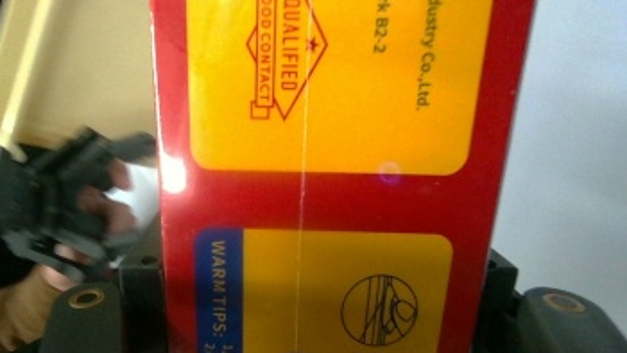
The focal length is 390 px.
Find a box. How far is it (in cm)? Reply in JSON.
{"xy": [337, 176], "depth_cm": 6.5}
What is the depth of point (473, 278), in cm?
6.9
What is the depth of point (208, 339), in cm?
7.5
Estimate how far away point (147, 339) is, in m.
0.08
